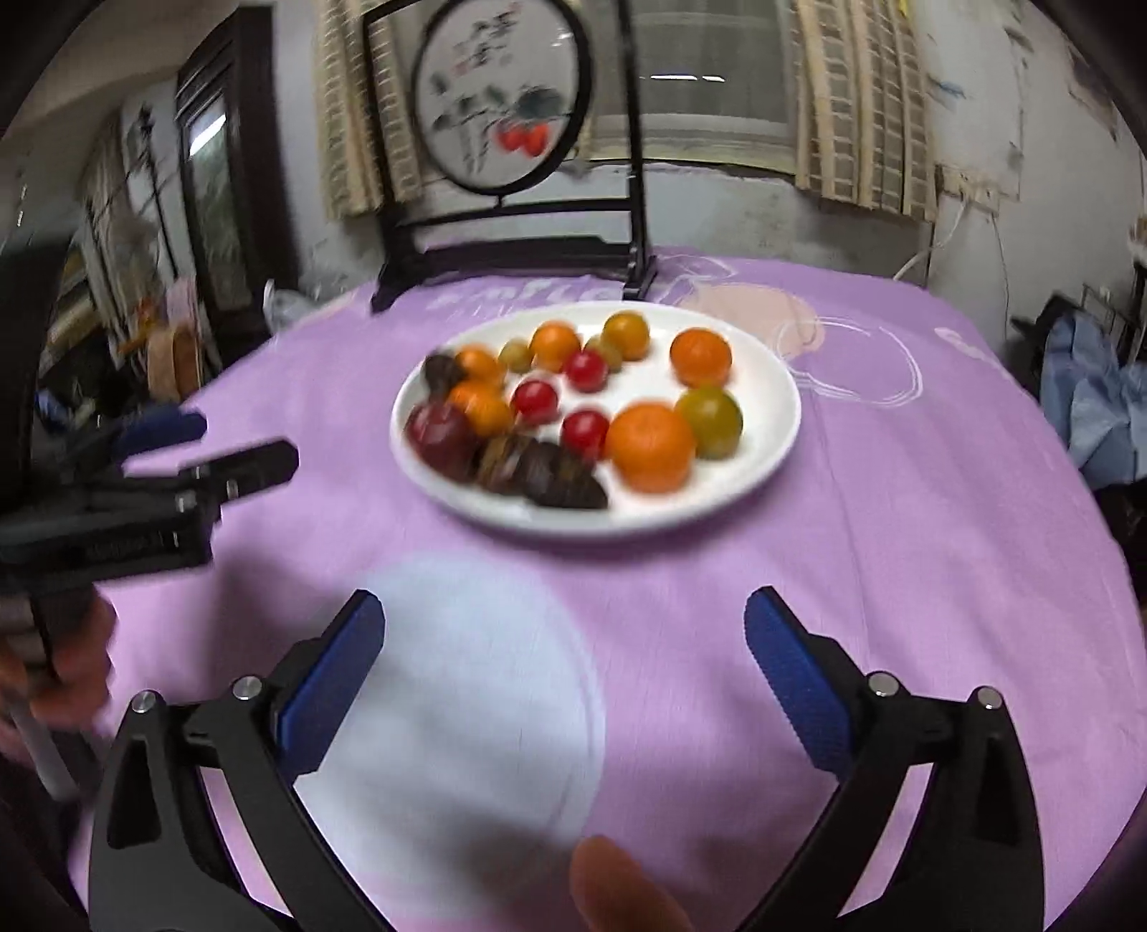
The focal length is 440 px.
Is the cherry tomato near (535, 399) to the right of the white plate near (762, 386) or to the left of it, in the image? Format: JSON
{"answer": "left"}
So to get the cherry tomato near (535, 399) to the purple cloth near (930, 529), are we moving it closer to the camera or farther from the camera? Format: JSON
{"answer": "closer"}
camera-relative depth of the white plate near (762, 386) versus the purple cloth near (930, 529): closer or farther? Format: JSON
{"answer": "farther"}
